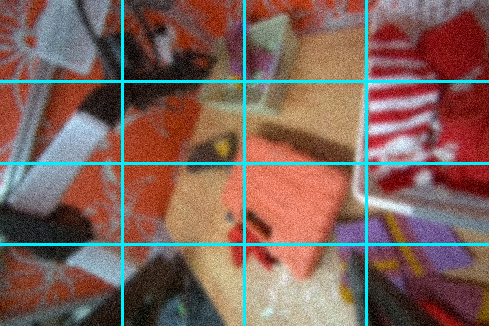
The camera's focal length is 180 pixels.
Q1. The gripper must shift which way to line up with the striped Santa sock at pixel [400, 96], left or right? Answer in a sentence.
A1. The answer is right.

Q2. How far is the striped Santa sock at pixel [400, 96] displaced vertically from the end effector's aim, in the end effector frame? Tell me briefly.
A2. Looks like 4.5 cm up.

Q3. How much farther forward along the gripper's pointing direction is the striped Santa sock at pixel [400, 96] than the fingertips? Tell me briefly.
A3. 19.4 cm forward.

